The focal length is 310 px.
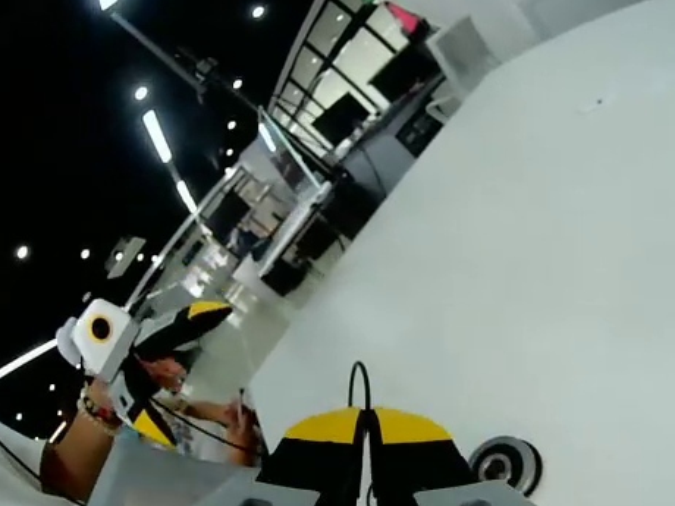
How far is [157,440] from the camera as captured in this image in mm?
174

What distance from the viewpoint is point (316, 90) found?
4031mm

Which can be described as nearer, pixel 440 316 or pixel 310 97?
pixel 440 316

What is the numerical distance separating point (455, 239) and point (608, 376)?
25.2cm

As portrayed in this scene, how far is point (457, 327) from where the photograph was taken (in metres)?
0.250

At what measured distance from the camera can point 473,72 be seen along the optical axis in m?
1.333

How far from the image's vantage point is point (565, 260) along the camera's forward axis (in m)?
0.194

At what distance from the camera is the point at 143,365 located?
0.926 feet

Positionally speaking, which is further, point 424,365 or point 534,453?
point 424,365

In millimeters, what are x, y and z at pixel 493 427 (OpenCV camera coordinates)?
(96, 111, 155)

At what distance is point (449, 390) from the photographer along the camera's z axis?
207mm

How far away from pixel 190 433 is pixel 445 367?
2.378 feet

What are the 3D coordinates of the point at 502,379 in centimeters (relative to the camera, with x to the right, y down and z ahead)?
(11.0, 8.7, 17.6)

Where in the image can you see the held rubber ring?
(354,386)

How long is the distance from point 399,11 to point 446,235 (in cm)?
225.2

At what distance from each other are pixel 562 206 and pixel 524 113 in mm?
300

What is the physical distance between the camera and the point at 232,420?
2.138 feet

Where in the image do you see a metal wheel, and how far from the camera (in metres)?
(501, 464), 0.117 metres

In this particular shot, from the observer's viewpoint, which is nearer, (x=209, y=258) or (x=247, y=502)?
(x=247, y=502)
